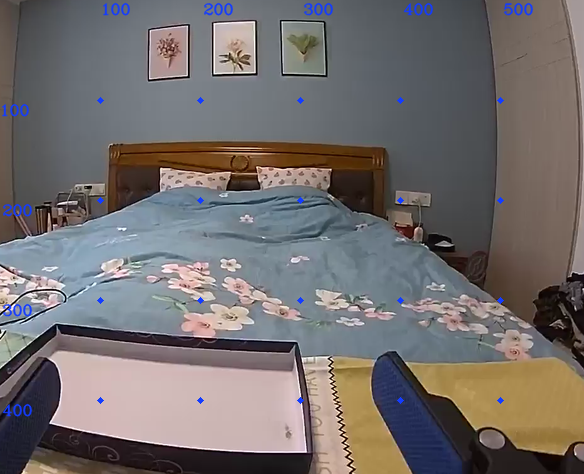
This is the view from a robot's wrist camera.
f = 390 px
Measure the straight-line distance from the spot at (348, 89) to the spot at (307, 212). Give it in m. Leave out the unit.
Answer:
0.97
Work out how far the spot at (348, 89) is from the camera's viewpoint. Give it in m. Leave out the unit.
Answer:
2.35
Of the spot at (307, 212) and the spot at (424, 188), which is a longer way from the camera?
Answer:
spot at (424, 188)
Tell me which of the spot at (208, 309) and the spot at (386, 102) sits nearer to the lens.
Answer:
spot at (208, 309)
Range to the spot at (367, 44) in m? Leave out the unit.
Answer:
2.29
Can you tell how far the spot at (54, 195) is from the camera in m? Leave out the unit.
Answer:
2.46
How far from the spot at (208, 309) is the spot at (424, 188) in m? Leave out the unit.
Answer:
2.09
